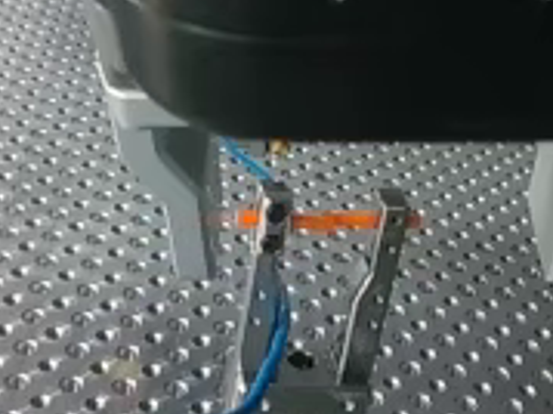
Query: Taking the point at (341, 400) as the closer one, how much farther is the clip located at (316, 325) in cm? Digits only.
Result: 21.1
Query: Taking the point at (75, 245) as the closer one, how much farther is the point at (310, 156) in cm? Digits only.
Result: 10.6
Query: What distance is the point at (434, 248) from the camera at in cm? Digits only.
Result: 48.4
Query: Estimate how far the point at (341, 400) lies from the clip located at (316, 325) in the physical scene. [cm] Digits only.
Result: 21.1
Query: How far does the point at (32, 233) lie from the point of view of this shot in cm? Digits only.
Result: 44.8
